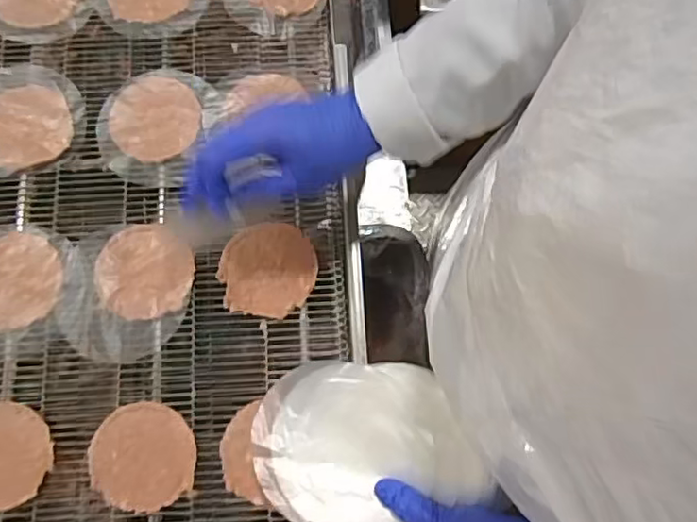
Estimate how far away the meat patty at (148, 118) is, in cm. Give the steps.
Edge pixels: (107, 119), (202, 119)
Physical size ≈ 9.1 cm
Size in the image = 202 - 107 = 95 px
Focal length ≈ 610 px
Depth = focal length · physical size / size in the image = 610 · 9.1 / 95 = 58.4 cm
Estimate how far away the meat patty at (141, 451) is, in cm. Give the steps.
Edge pixels: (141, 401), (141, 515)
Physical size ≈ 9.5 cm
Size in the image = 515 - 401 = 114 px
Depth = focal length · physical size / size in the image = 610 · 9.5 / 114 = 50.8 cm
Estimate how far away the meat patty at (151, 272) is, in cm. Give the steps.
Edge pixels: (94, 272), (194, 272)
Physical size ≈ 9.0 cm
Size in the image = 194 - 94 = 100 px
Depth = focal length · physical size / size in the image = 610 · 9.0 / 100 = 54.9 cm
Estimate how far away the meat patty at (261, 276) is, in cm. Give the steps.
Edge pixels: (217, 271), (318, 271)
Physical size ≈ 9.1 cm
Size in the image = 318 - 217 = 101 px
Depth = focal length · physical size / size in the image = 610 · 9.1 / 101 = 55.0 cm
